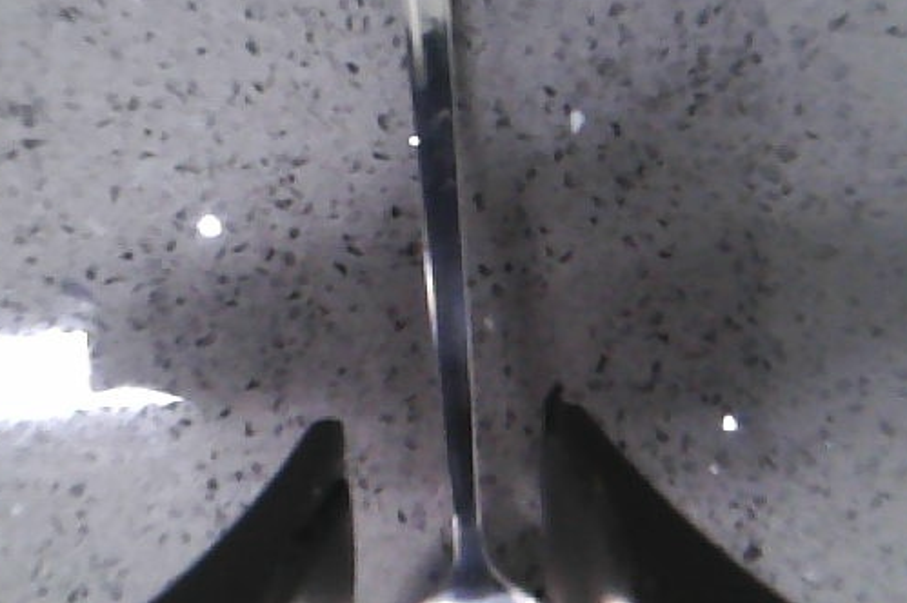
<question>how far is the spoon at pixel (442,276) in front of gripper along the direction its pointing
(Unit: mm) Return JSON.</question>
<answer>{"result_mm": 41}</answer>
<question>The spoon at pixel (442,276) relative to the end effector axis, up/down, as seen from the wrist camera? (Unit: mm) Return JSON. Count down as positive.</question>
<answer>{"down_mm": -11}</answer>
